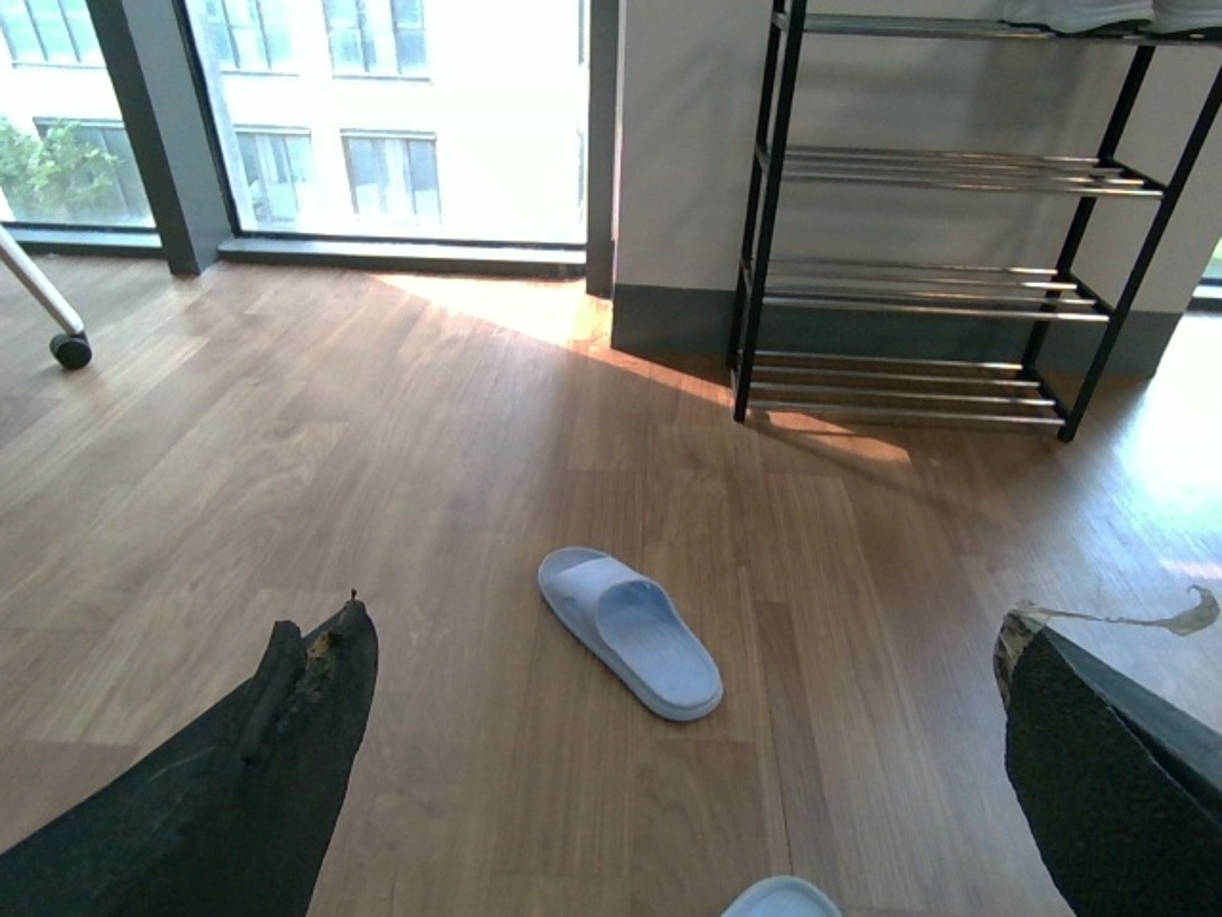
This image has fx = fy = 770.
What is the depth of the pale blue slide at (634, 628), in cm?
79.5
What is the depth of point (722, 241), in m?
1.23
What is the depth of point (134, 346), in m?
1.34
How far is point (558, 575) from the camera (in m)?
0.81
